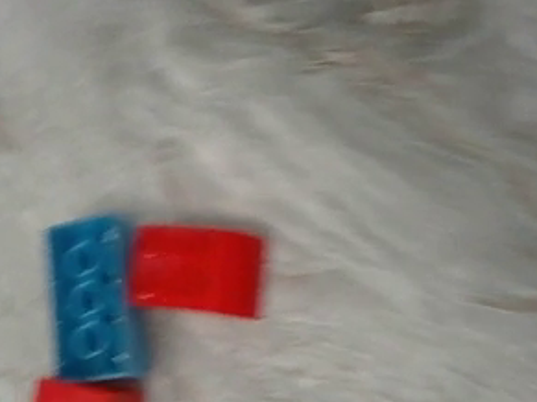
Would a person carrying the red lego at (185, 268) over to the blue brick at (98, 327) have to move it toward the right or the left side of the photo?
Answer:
left
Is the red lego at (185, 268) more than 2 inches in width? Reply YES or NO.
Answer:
NO
